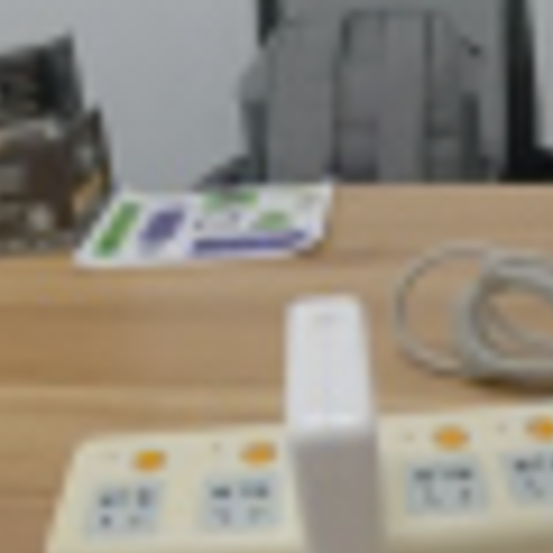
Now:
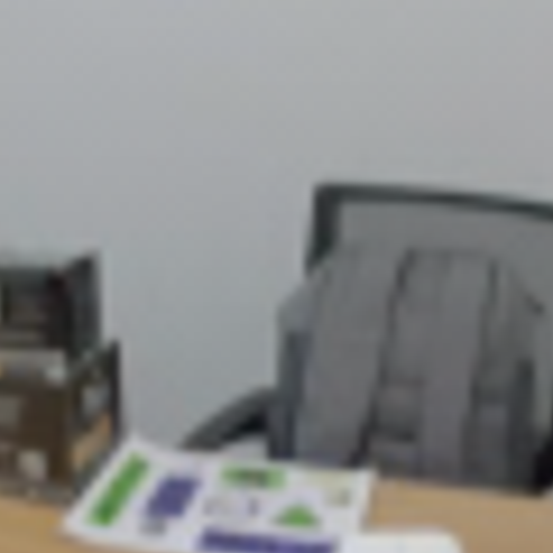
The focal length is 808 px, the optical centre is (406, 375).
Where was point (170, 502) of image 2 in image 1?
[162, 229]
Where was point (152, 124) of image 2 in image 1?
out of view
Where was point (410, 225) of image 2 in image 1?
out of view
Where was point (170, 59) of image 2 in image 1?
out of view
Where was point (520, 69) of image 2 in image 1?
out of view
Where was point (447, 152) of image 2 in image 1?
out of view
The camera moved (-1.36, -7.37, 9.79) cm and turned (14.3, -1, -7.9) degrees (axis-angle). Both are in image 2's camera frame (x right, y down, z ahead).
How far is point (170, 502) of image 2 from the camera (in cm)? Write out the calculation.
Match in image 1: (162, 229)
Lens distortion: too large to triangulate
Estimated depth: about 54.5 cm
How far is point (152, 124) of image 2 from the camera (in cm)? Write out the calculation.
Match in image 1: out of view, so can't triangulate
Estimated depth: about 159.4 cm
